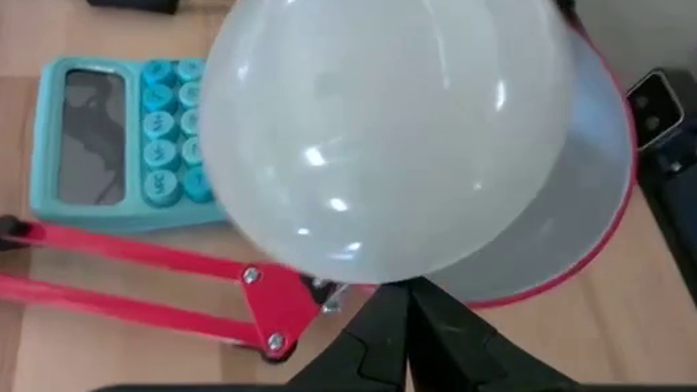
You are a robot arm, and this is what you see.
- Do you think the surface at (394, 151) or the surface at (140, 42) is closer to the camera?
= surface at (394, 151)
- Where along the depth axis is the surface at (521, 45), counting from the camera, in cm? Number only.
= 9.7
- The surface at (176, 266) is how far from the camera, in cm? Number only.
= 21.6
- How far away from the viewer does the surface at (143, 232) sit, in cm? Number only.
= 24.5
- Which would the camera see as farther away: the surface at (559, 76) or the surface at (199, 350)?
= surface at (199, 350)
